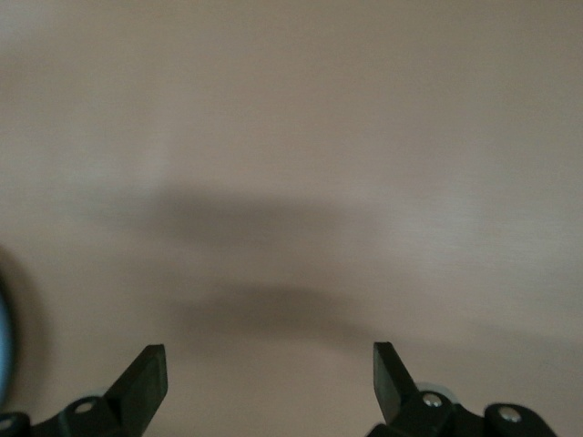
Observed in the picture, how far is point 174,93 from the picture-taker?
268 mm

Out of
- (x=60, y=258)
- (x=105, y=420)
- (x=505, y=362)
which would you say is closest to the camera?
(x=105, y=420)

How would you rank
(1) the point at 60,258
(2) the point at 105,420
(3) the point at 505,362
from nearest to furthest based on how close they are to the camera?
(2) the point at 105,420, (3) the point at 505,362, (1) the point at 60,258

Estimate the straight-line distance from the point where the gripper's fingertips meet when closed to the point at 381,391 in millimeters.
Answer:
54

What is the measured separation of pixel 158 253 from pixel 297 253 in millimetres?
106

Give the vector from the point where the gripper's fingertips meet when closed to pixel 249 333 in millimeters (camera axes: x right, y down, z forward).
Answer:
(-21, 23, 91)

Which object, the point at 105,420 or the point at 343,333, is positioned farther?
the point at 343,333

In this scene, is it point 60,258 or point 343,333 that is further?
point 60,258

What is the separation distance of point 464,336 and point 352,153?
0.145 meters

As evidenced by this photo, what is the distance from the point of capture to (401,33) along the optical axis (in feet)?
0.803

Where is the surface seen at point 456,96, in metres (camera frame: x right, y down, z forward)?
(0.111, -0.084, 0.238)

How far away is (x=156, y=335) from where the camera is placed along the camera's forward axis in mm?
266

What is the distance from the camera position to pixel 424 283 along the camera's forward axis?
9.40 inches

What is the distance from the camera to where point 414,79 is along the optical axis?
243mm

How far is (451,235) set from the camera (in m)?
0.237

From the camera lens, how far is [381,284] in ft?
0.796

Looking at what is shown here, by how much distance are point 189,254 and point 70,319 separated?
11.3 cm

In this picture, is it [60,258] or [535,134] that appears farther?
[60,258]

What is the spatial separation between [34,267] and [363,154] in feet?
0.899

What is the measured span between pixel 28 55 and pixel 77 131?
0.080 meters

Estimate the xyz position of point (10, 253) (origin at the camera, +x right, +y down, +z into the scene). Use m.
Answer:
(-0.231, 0.027, 0.285)

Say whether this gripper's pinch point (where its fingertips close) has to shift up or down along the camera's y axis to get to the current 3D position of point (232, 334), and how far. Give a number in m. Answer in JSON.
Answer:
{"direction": "down", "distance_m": 0.024}

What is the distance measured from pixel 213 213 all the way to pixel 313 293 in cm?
9.4

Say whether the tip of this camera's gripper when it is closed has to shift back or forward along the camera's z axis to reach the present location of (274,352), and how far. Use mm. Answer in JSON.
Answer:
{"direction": "forward", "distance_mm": 88}

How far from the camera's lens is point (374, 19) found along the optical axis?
24.8 cm

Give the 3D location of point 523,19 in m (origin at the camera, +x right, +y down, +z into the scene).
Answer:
(0.154, -0.134, 0.233)

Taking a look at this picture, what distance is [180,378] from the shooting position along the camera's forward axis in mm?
262
